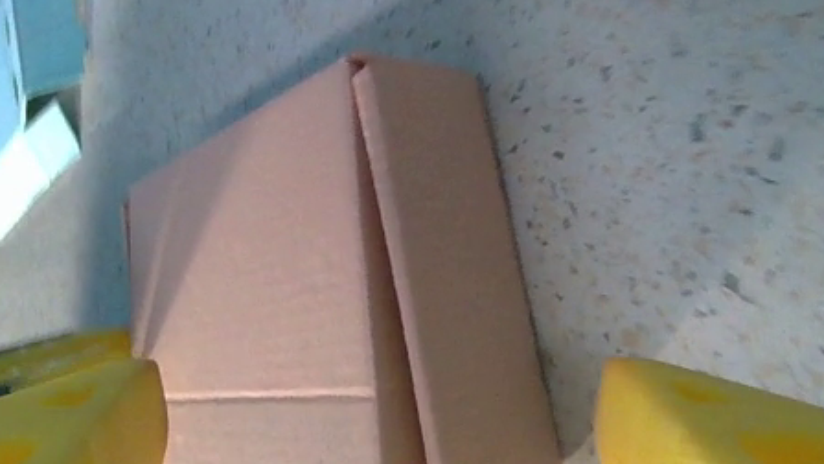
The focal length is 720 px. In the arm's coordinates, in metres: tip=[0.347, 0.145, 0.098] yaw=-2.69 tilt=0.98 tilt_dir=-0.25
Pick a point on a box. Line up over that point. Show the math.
Box: pixel (331, 313)
Going straight down, the gripper lands at: (695, 321)
Offset right in the image ≈ -0.062 m
Offset up in the image ≈ 0.000 m
Image right, in the arm's axes = (cos(yaw), sin(yaw)) = (cos(-2.69), sin(-2.69)) = (-0.900, -0.436)
Image up, in the arm's axes = (-sin(yaw), cos(yaw)) = (0.436, -0.900)
Move = offset right × image right + offset up × image up = -0.062 × (-0.900, -0.436) + 0.000 × (0.436, -0.900) = (0.056, 0.027) m
Target = tip + move = (0.347, 0.145) + (0.056, 0.027) = (0.403, 0.172) m
Distance to move = √(0.056² + 0.027²) = 0.062 m
Lined up before moving (within 0.02 m)? 0.062 ≥ 0.02, so no
